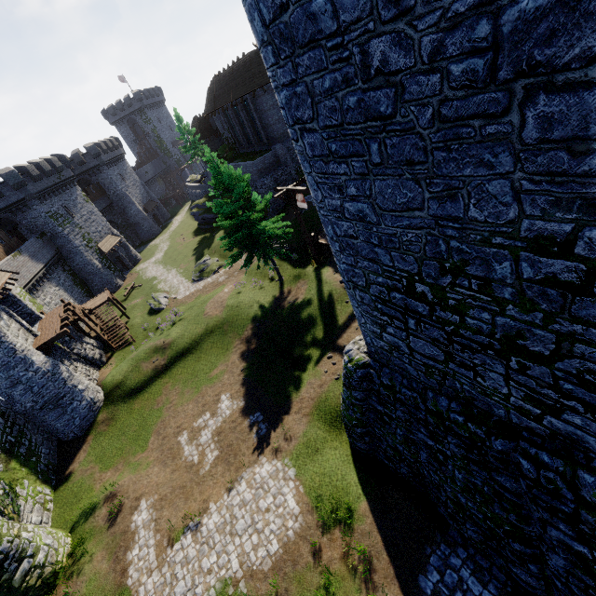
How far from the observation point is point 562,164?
2793mm

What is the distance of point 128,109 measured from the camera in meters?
69.0

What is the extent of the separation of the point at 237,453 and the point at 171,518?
144 inches

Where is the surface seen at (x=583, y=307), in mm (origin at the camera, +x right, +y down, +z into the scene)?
(3309, 113, 3455)

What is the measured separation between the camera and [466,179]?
141 inches

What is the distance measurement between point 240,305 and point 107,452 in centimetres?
1292

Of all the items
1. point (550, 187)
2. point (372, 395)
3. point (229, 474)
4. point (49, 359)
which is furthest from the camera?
point (49, 359)

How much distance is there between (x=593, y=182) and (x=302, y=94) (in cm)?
398

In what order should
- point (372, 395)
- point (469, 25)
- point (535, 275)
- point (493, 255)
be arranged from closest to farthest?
point (469, 25)
point (535, 275)
point (493, 255)
point (372, 395)

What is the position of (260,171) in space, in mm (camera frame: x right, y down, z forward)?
(-4339, -14516, 34281)

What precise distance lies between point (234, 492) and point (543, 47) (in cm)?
1569

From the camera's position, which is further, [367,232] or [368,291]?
[368,291]

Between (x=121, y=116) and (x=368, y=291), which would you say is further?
(x=121, y=116)

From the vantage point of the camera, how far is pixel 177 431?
17578 millimetres

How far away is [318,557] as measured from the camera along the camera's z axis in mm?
10133

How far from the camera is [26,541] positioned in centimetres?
1243

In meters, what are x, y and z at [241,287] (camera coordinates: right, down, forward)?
(-5.17, -0.98, 27.34)

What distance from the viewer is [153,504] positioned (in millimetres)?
13992

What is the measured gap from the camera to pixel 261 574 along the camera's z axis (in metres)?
10.4

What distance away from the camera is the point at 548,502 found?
17.7ft

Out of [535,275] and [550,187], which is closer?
[550,187]

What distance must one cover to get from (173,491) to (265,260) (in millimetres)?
14901

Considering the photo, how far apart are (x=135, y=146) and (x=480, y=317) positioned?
90.8m
